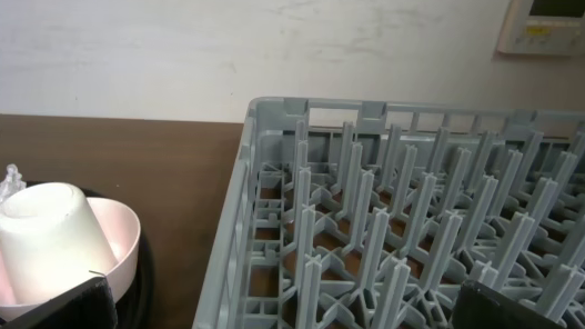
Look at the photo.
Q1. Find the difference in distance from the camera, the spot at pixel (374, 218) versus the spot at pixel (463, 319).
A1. roughly 17.3 cm

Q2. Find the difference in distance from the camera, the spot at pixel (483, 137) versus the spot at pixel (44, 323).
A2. roughly 34.9 cm

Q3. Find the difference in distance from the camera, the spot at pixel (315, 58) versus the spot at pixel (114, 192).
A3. roughly 14.4 cm

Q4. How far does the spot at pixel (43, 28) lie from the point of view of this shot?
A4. roughly 53.7 cm

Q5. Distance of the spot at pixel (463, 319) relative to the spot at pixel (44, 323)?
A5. roughly 9.5 cm

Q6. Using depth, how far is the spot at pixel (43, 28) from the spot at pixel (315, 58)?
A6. roughly 42.1 cm

